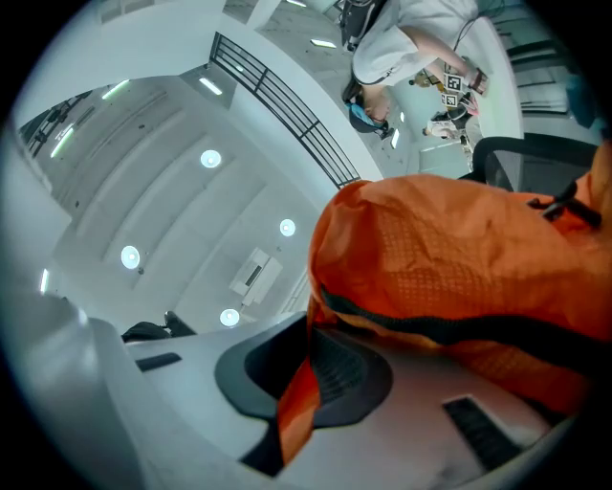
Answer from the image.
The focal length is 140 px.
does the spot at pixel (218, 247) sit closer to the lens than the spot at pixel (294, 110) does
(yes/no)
No.
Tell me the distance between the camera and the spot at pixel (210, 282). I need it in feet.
The spot at pixel (210, 282) sits about 12.9 feet away.
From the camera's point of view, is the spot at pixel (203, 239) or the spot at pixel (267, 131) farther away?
That would be the spot at pixel (203, 239).
